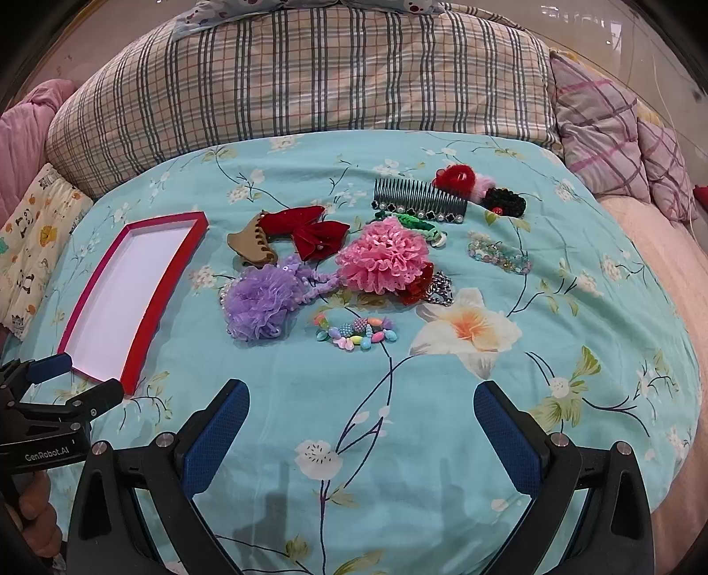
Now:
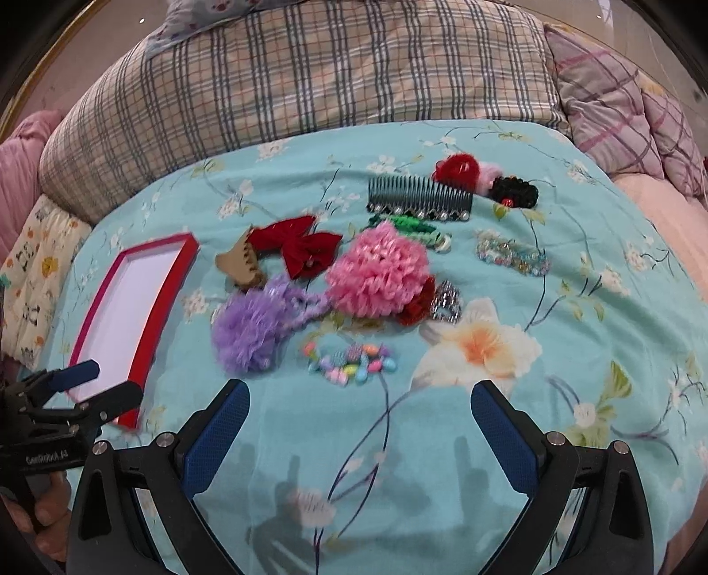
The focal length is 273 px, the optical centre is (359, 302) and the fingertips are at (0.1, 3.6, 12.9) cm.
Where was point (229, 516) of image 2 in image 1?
[238, 474]
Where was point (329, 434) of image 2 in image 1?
[338, 391]
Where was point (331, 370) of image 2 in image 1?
[338, 339]
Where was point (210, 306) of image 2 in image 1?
[218, 281]
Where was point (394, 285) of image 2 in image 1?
[400, 267]
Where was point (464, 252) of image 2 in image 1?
[457, 249]
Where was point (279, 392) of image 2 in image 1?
[289, 357]
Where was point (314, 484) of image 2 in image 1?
[323, 437]
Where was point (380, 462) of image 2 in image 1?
[384, 416]
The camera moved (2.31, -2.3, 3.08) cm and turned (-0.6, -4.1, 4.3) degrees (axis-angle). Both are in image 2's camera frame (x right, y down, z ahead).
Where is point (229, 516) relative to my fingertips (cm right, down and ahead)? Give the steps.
In image 1: (238, 474)
Lens distortion: too large to triangulate
Estimated depth: about 13.9 cm
Right of the camera: about -9.7 cm
Down from the camera: about 16.0 cm
Offset = (right, down, depth) - fingertips = (-9.7, 16.0, 13.9) - (0.1, 3.6, 12.9) = (-9.8, 12.4, 1.0) cm
Would closing now pinch that exact spot? no
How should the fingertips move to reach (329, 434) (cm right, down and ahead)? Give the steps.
In image 1: (338, 391)
Lens distortion: too large to triangulate
Estimated depth: about 16.7 cm
Right of the camera: about -2.0 cm
Down from the camera: about 8.8 cm
Offset = (right, down, depth) - fingertips = (-2.0, 8.8, 16.7) - (0.1, 3.6, 12.9) = (-2.1, 5.2, 3.8) cm
Would closing now pinch that exact spot? no
